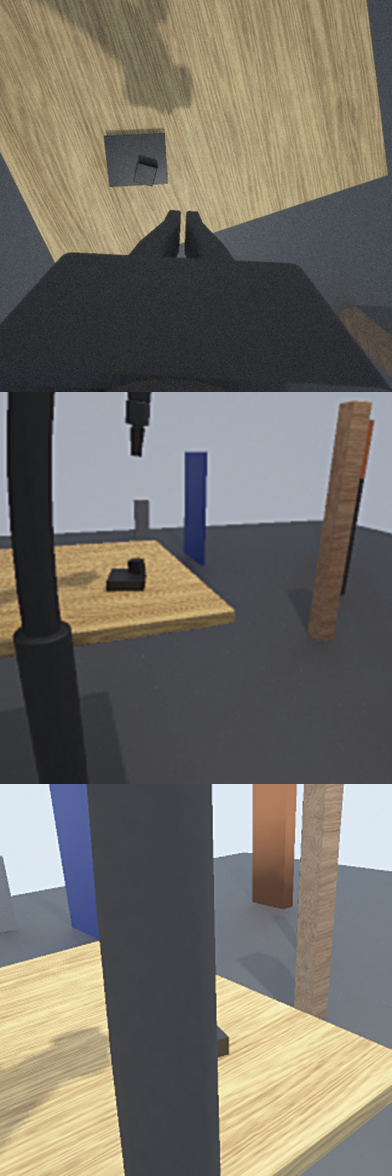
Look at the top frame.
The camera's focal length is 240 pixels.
| depth at the cube at [145, 174] | 377 mm |
| the box at [133, 153] depth estimate | 398 mm |
| depth to the surface at [28, 201] | 418 mm |
| depth to the surface at [12, 259] | 1179 mm |
| camera range to the surface at [60, 235] | 438 mm |
| lens-to-surface at [347, 260] distance | 1417 mm |
| camera range to the surface at [271, 177] | 464 mm |
| farther of the surface at [211, 66] and the surface at [359, 324] | the surface at [359, 324] |
